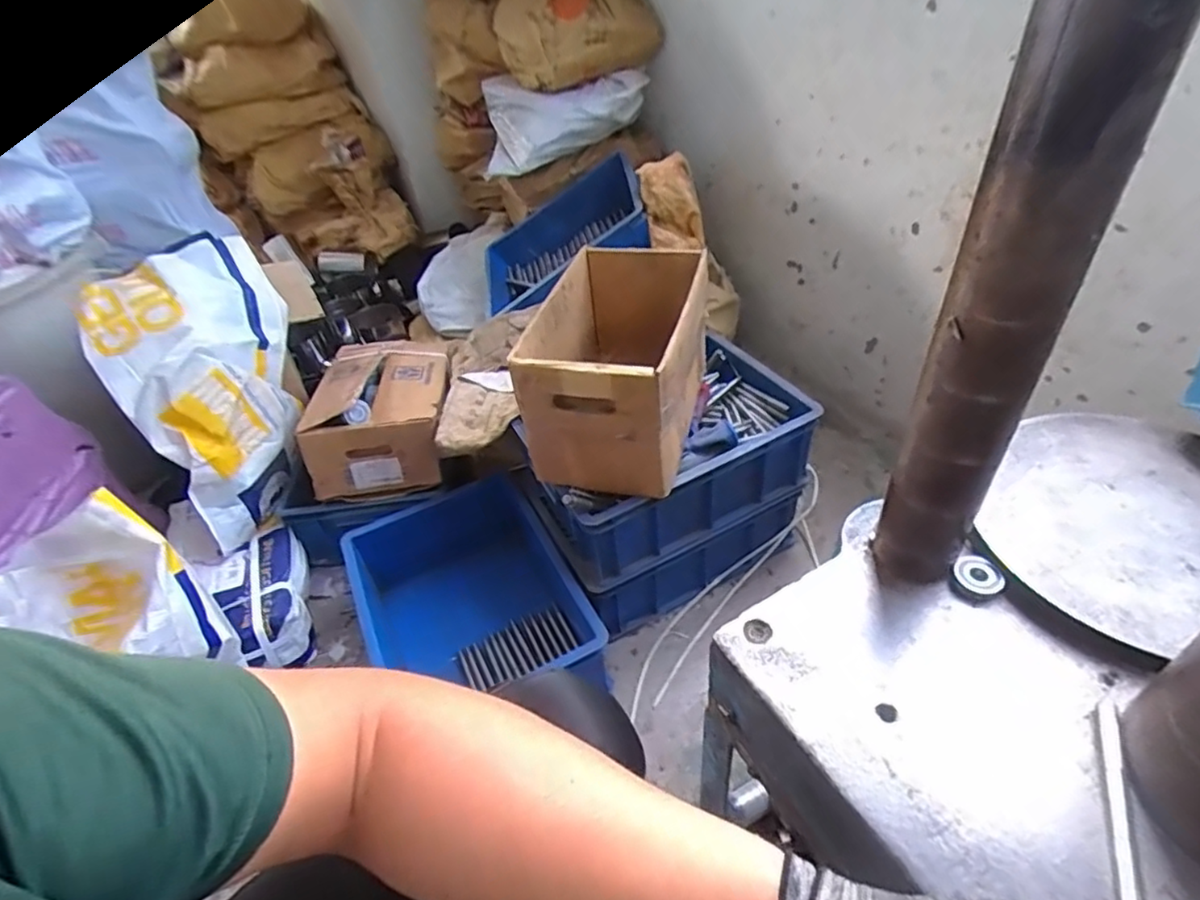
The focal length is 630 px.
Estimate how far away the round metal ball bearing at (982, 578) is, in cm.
49.7
